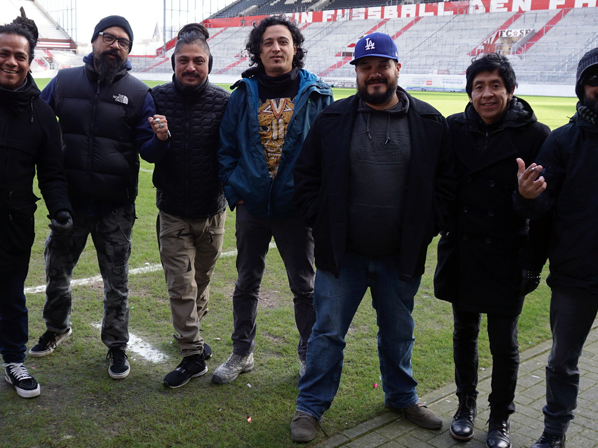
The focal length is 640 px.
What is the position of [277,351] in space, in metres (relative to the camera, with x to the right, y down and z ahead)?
(-0.16, 0.92, 4.59)

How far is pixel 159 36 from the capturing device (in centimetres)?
7536

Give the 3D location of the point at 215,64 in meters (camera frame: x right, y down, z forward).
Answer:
(-6.91, -13.16, 52.15)

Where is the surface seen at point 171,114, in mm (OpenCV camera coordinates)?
(-821, -707, 4041)

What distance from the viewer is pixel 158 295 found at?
5.57 metres

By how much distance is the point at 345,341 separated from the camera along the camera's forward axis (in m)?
4.59

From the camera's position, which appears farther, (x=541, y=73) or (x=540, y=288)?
(x=541, y=73)

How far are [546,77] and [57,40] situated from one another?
154 feet

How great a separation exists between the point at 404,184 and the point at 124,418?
2.03 m

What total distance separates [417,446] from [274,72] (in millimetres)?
2314

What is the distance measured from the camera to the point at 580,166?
3232 mm

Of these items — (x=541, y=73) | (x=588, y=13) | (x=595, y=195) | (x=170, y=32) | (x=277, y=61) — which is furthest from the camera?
(x=170, y=32)

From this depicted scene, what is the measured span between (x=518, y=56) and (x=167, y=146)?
41.0 metres

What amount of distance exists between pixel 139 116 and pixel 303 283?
1511mm

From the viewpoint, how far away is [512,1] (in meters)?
44.6

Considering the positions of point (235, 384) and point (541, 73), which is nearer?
point (235, 384)

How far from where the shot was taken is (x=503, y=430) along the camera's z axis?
3.57 meters

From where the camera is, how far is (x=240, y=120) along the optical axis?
3.96 meters

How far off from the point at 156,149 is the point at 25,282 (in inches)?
103

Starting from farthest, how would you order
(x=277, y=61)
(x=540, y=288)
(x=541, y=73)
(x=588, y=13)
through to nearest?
(x=588, y=13)
(x=541, y=73)
(x=540, y=288)
(x=277, y=61)

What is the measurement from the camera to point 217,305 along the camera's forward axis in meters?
5.50

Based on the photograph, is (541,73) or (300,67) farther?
(541,73)

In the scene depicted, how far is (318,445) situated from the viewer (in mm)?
3420
